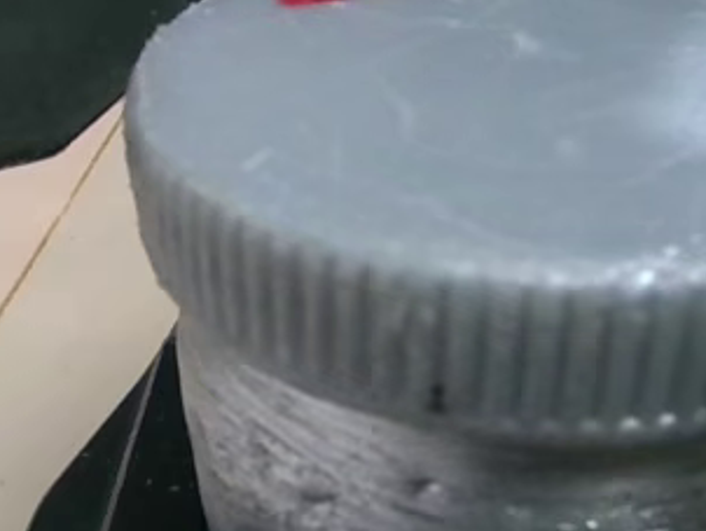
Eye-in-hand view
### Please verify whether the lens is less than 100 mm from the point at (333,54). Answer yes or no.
yes

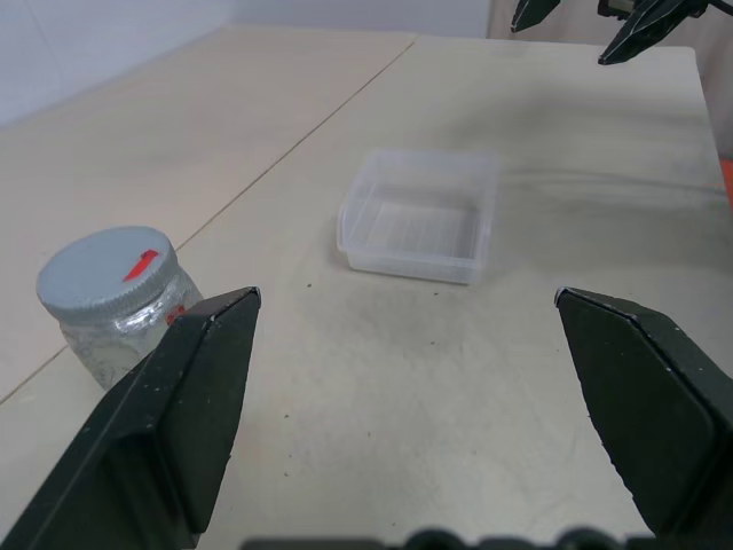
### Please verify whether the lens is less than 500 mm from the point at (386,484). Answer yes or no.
yes

